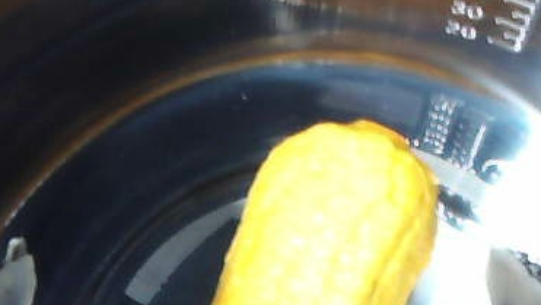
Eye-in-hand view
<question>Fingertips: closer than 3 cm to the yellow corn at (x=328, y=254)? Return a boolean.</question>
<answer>True</answer>
